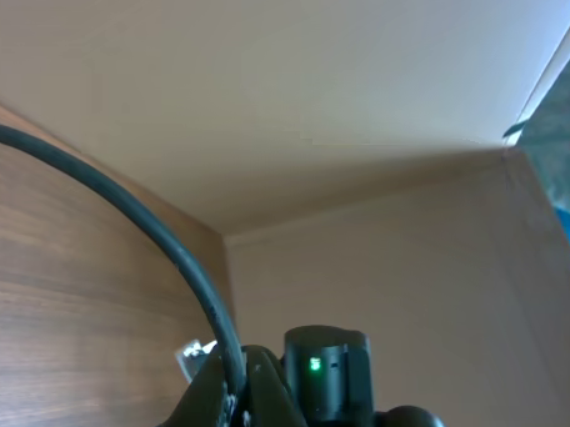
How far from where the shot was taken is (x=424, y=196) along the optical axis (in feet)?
3.347

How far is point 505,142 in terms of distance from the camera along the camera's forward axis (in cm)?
94.9

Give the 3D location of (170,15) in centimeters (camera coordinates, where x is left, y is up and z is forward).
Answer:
(12.4, 21.4, 42.9)

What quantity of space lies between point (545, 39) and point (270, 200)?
22.30 inches

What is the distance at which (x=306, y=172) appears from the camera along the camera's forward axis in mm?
860

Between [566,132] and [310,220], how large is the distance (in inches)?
80.47

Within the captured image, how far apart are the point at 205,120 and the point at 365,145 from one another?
338mm

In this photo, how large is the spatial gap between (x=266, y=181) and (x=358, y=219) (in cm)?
29.9

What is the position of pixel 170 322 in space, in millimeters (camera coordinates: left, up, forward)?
(216, -206, 743)

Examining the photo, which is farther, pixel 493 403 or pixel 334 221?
pixel 334 221

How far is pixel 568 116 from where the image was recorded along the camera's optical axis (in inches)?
95.40

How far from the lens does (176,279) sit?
2.648 ft

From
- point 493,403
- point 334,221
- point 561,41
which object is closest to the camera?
point 561,41

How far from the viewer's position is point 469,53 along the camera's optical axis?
620 mm

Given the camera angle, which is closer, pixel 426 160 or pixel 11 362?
pixel 11 362

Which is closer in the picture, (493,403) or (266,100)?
(266,100)

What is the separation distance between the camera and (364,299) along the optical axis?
0.990m

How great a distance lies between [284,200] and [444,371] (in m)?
0.515

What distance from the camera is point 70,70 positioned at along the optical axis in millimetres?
463

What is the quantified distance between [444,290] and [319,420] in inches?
28.61

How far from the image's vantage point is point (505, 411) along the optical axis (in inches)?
34.21

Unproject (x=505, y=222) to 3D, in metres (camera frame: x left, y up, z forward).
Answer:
(-0.495, -0.022, 0.968)

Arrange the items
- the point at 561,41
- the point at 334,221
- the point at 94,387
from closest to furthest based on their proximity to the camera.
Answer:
the point at 94,387 → the point at 561,41 → the point at 334,221
